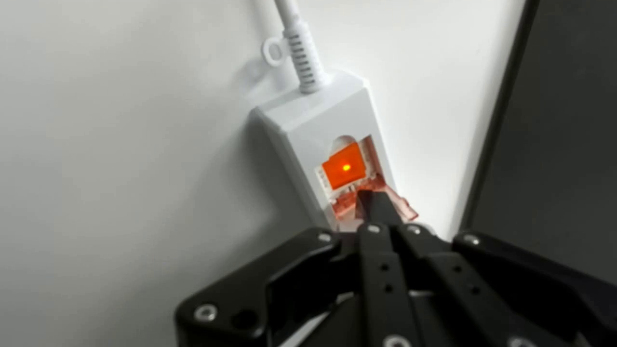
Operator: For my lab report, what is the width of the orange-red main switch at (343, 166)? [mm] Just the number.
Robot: 21
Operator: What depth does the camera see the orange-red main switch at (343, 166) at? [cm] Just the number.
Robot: 18.6
